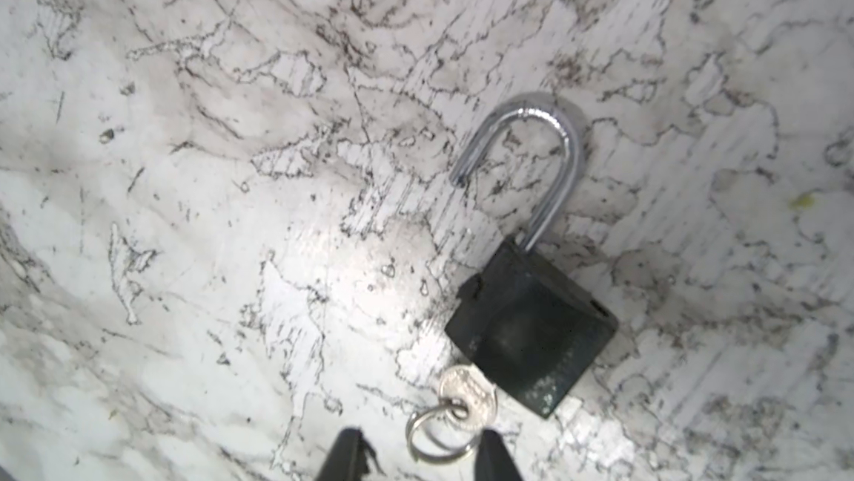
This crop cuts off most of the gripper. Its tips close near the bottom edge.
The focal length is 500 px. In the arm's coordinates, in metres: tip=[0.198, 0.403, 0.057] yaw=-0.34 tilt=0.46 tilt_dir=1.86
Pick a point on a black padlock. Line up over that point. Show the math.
Black padlock: pixel (530, 335)
Spot straight below the gripper: (461, 359)
Error right in the image ≈ 0.019 m
Error up in the image ≈ 0.013 m
Image right, in the arm's axes = (cos(yaw), sin(yaw)) = (cos(-0.34), sin(-0.34)) = (0.943, -0.333)
Image up, in the arm's axes = (-sin(yaw), cos(yaw)) = (0.333, 0.943)
Move = error right × image right + error up × image up = 0.019 × (0.943, -0.333) + 0.013 × (0.333, 0.943) = (0.022, 0.006) m
Goal = tip + move = (0.198, 0.403) + (0.022, 0.006) = (0.220, 0.409) m
Length of the move = √(0.022² + 0.006²) = 0.023 m
Lined up before moving (within 0.02 m)? 0.023 ≥ 0.02, so no
